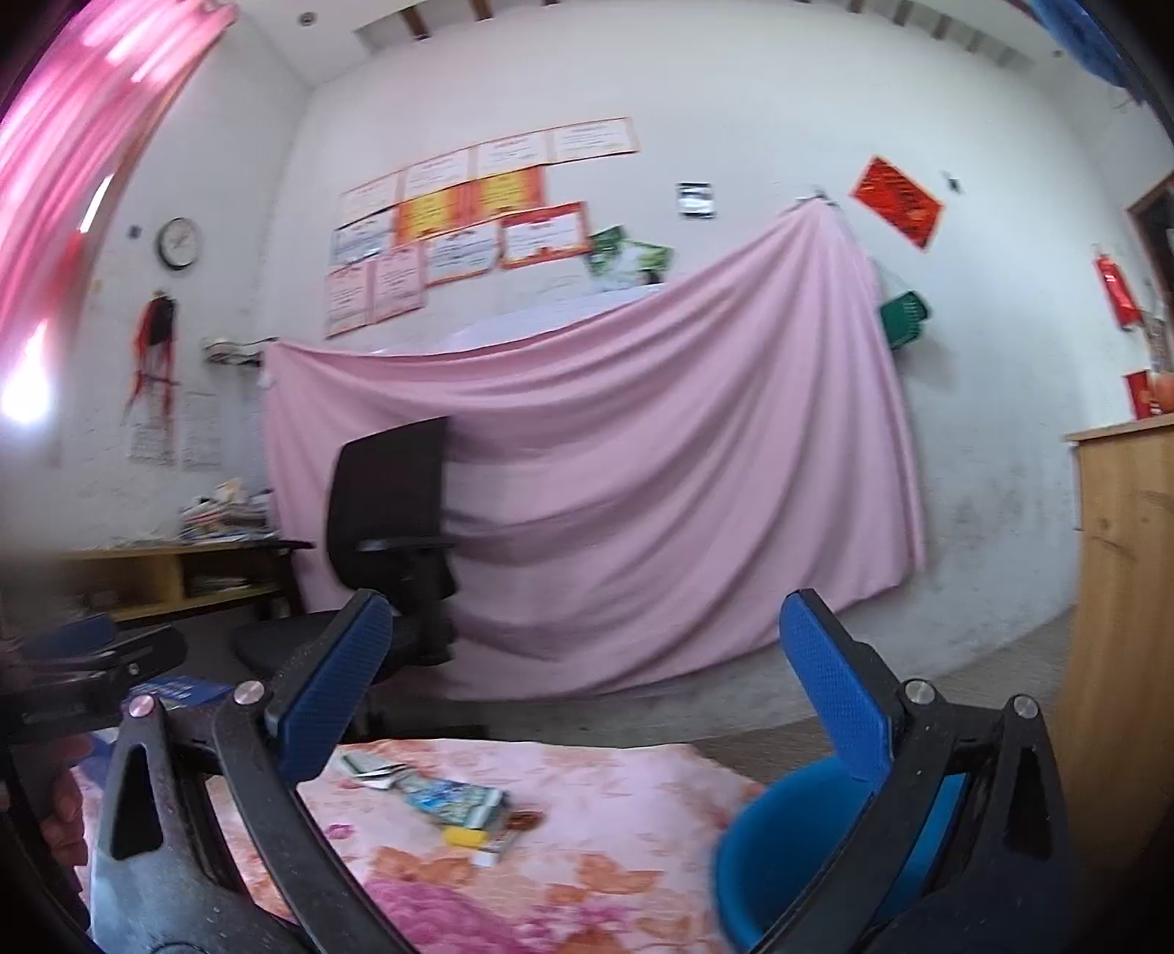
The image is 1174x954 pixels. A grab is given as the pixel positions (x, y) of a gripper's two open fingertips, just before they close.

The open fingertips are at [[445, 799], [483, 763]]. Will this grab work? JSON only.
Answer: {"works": false, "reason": "finger_hits_object"}

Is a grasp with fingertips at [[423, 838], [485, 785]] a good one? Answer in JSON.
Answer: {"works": true}

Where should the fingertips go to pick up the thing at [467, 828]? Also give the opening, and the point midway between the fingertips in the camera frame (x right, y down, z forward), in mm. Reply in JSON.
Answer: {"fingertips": [[412, 824], [510, 792]], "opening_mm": 88, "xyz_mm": [-89, 264, 266]}

